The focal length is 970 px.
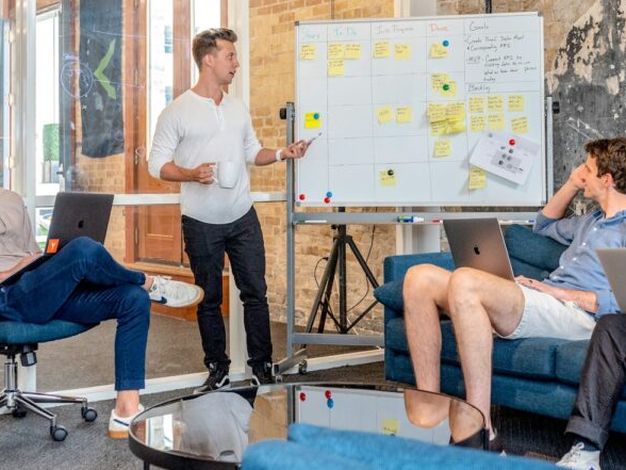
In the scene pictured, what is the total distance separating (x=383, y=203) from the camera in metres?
4.87

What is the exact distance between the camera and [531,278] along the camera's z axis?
424cm

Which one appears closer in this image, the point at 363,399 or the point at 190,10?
the point at 363,399

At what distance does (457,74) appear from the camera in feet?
15.7

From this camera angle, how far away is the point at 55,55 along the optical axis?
183 inches

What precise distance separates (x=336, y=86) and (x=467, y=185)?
83cm

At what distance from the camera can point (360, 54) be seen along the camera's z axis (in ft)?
16.1

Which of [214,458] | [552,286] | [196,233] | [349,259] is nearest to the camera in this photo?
[214,458]

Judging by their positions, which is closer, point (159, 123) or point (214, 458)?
point (214, 458)

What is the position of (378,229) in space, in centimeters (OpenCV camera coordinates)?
(39, -3, 577)

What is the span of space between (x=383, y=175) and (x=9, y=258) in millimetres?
1826

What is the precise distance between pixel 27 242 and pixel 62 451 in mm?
992

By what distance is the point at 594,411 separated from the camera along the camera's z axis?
3.11 metres

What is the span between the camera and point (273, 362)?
5215mm

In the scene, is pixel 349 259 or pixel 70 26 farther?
pixel 349 259

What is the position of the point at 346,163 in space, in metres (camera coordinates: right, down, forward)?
(0.17, -0.36, 4.91)

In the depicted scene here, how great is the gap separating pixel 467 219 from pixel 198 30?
2.05m

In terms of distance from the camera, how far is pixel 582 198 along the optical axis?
4783 millimetres

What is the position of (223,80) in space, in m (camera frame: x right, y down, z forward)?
(-0.43, -0.74, 4.72)

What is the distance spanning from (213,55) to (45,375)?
1.73 m

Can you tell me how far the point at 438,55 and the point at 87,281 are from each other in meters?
2.03

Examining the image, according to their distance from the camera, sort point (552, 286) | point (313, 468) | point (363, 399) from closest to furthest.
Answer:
point (313, 468) → point (363, 399) → point (552, 286)

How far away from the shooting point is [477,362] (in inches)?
135
